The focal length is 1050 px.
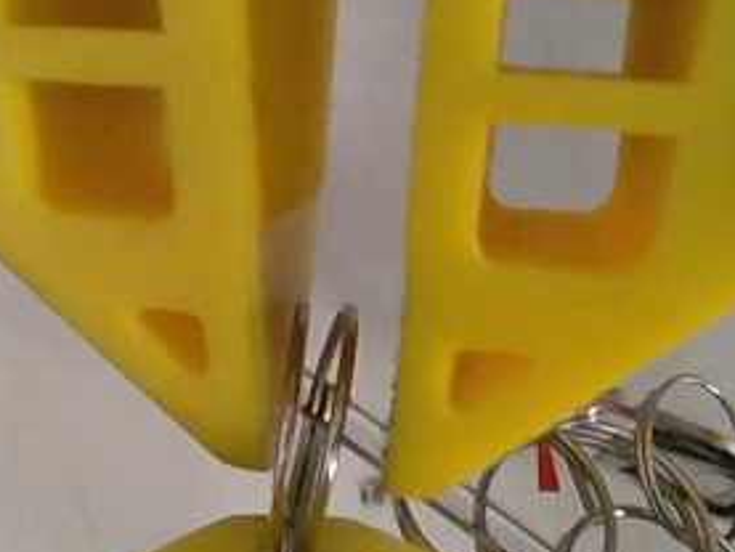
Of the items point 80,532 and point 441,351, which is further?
point 80,532

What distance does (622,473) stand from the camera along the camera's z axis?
0.762 feet

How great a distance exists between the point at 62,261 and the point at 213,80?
1.8 cm

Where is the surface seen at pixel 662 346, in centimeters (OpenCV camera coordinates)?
(1.8, 0.4, 6.7)

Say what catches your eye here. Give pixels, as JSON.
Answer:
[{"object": "keyring", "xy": [624, 486]}, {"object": "small metal ring", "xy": [319, 396]}]

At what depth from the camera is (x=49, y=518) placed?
25.8 cm

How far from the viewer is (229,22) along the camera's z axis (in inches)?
2.35

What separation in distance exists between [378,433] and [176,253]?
0.176 meters

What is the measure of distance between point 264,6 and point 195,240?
1.6cm

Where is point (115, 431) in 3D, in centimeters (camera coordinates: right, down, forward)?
(-6.2, 3.8, 25.4)

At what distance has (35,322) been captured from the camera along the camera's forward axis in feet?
0.840

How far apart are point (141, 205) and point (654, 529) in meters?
0.191

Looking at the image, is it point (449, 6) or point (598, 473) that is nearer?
point (449, 6)

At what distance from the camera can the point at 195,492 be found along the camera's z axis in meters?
0.251

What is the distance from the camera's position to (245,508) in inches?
9.83

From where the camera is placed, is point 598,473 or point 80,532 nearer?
point 598,473

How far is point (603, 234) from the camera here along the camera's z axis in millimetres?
68

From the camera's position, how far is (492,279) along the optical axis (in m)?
0.066
